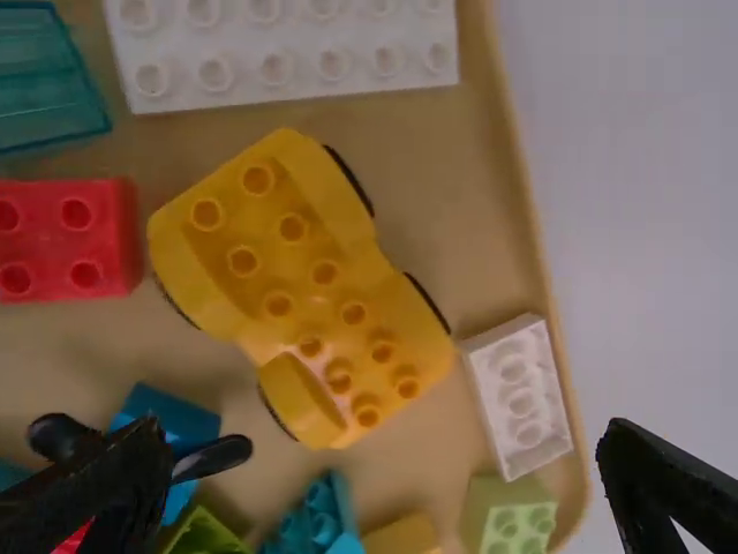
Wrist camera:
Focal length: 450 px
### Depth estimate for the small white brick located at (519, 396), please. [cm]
Roughly 17.8 cm.

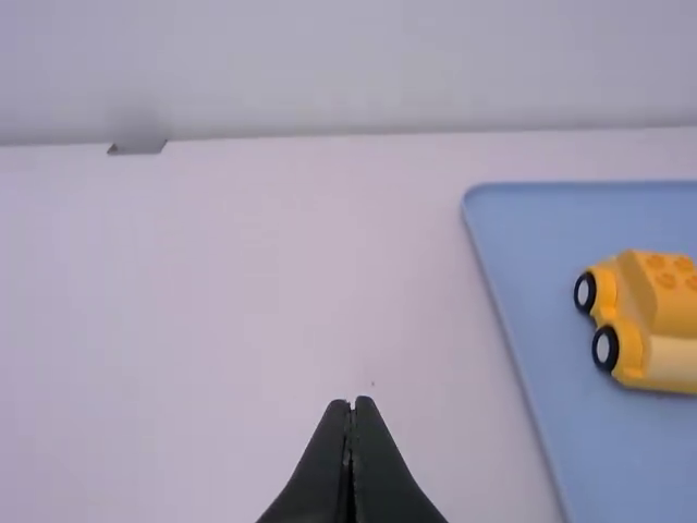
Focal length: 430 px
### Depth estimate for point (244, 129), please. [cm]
Roughly 54.4 cm.

